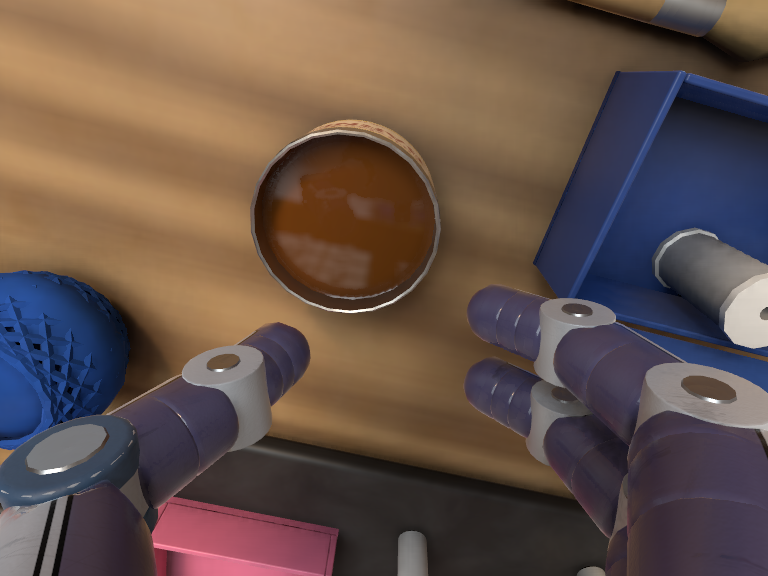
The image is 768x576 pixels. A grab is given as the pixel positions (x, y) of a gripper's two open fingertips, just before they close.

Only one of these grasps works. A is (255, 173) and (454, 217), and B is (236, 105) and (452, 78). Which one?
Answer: A

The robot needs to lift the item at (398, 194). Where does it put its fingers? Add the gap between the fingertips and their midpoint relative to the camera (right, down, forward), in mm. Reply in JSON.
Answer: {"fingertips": [[256, 166], [445, 244]], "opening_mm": 90, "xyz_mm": [-14, -36, 195]}

